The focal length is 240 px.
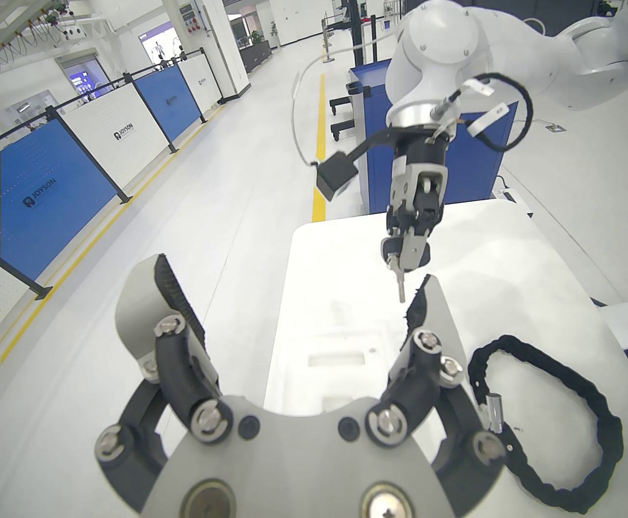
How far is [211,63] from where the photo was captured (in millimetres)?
4848

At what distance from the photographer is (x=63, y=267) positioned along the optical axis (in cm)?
223.7

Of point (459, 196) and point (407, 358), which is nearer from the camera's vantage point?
point (407, 358)

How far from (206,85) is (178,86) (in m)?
1.02

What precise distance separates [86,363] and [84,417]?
1.143 feet

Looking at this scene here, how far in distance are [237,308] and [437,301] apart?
4.455 ft

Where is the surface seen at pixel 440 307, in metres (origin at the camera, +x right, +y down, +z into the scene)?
(0.057, 0.018, 0.094)

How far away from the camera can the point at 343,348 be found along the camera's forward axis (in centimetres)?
41.3

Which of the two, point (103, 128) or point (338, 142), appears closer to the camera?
point (338, 142)

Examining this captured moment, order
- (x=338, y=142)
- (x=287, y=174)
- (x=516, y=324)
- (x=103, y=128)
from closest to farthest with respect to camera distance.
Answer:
1. (x=516, y=324)
2. (x=287, y=174)
3. (x=338, y=142)
4. (x=103, y=128)

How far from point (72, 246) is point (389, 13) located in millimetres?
6483

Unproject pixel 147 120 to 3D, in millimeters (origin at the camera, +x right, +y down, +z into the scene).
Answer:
(-2285, -2128, 3361)

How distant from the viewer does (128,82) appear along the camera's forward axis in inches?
122.50

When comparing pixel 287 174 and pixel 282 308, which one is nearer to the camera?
pixel 282 308

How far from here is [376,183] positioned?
1182 mm

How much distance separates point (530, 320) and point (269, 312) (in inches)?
42.71

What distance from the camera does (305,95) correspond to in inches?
159.13

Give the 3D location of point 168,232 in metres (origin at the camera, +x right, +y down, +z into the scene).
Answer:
(-1.213, -0.282, 2.133)

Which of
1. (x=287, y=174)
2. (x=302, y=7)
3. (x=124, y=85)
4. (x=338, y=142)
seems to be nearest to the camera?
(x=287, y=174)

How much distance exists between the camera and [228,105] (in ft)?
17.16

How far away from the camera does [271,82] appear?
564.0 cm

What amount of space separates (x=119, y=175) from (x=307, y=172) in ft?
8.27

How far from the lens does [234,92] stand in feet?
17.25
